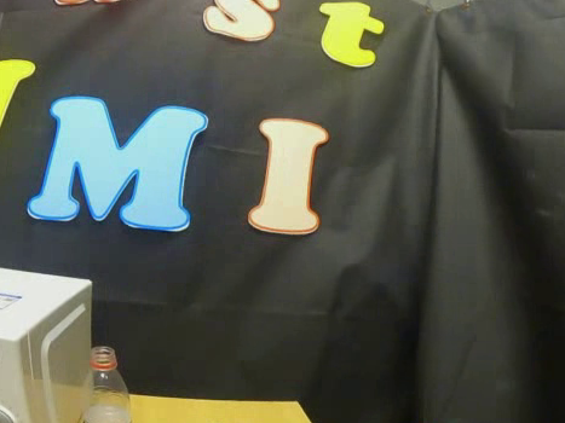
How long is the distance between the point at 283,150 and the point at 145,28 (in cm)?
50.8

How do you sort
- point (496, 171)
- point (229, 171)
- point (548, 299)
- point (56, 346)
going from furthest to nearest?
point (229, 171), point (496, 171), point (548, 299), point (56, 346)

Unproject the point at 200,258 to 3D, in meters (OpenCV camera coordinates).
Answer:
(-0.177, 0.108, 0.812)

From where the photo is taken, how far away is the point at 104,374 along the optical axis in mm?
356

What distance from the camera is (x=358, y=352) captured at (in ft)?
2.811

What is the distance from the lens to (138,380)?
739 mm

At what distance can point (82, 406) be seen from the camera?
0.478m

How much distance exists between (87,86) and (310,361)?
898 mm

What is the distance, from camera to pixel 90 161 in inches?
30.11

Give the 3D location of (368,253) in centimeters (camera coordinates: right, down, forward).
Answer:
(19.9, 10.8, 88.1)

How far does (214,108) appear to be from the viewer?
85.8 centimetres

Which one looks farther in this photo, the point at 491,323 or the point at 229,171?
the point at 229,171

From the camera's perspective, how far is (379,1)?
1.028m

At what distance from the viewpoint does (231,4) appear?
905mm

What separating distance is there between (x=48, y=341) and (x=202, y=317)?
0.455 metres

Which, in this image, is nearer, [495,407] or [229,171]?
[495,407]

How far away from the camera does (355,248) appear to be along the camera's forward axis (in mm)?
889

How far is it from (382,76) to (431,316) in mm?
715

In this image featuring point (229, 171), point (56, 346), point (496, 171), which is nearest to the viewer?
point (56, 346)

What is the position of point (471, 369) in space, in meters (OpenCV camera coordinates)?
(0.367, 0.338, 0.630)

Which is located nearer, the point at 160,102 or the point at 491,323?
the point at 491,323

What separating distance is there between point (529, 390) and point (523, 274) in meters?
0.242

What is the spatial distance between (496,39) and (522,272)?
0.622 m
